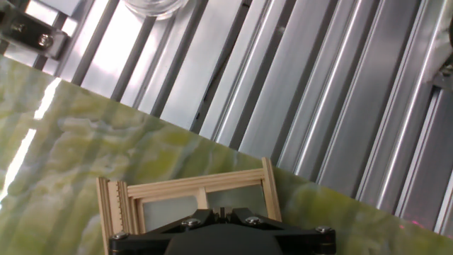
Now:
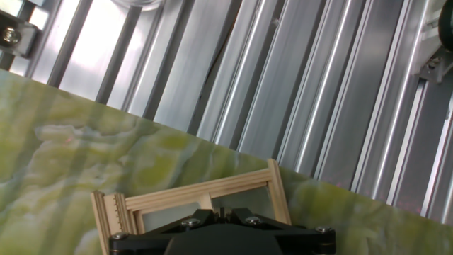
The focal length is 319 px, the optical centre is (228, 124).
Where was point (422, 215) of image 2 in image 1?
[436, 232]
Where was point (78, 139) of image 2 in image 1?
[93, 132]
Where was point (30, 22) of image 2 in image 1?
[62, 30]
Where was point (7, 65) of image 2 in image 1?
[41, 66]
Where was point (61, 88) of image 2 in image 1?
[82, 86]
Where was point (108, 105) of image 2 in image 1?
[121, 102]
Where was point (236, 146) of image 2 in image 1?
[238, 147]
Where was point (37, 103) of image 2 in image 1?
[62, 98]
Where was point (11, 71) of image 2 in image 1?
[43, 70]
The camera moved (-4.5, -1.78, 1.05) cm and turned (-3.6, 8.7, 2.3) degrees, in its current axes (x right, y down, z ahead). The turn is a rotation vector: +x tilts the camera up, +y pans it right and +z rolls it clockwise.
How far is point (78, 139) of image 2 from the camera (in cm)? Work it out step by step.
Same point in image 1: (93, 132)
Lens distortion: small
Without the rotation = (93, 132) rotated by (3.6, -8.7, -2.3) degrees = (32, 119)
Disparity in x = 32 - 78 = -46 px
Pixels from centre = 32 - 228 = -196 px
Depth = (focal length * move right - pixels from centre * move ahead) / disparity = (319 * (-4.5) - (-196) * 1.05) / (-46) = (-1435.5 - (-205.8)) / (-46) = -1229.7 / (-46) = 26.7 cm
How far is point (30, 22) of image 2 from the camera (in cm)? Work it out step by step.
Same point in image 1: (62, 30)
Lens distortion: small
Without the rotation = (62, 30) rotated by (3.6, -8.7, -2.3) degrees = (-15, 6)
Disparity in x = -15 - 30 = -45 px
Pixels from centre = -15 - 228 = -243 px
Depth = (focal length * move right - pixels from centre * move ahead) / disparity = (319 * (-4.5) - (-243) * 1.05) / (-45) = (-1435.5 - (-255.15)) / (-45) = -1180.35 / (-45) = 26.2 cm
